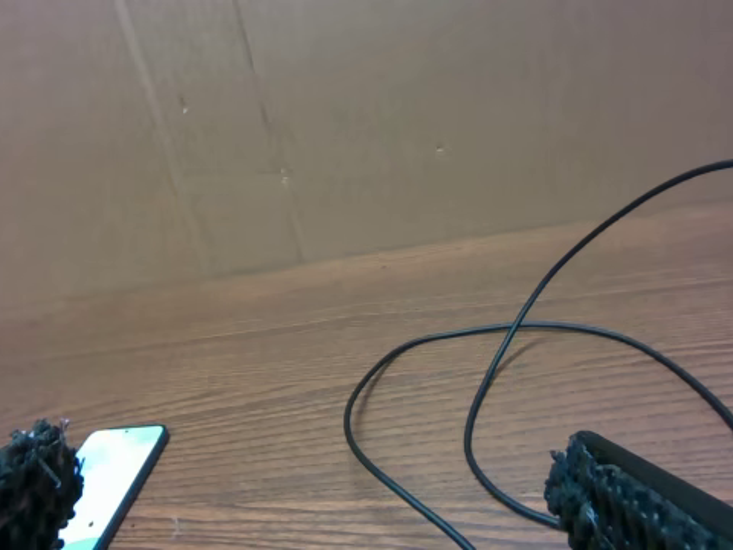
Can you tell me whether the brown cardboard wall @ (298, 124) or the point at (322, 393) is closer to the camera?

point at (322, 393)

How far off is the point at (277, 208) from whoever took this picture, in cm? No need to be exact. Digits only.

63

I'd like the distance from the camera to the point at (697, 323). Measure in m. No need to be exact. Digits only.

0.40

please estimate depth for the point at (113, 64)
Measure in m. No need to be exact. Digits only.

0.57

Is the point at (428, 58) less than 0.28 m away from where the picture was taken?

no

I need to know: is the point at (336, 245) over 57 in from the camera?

no

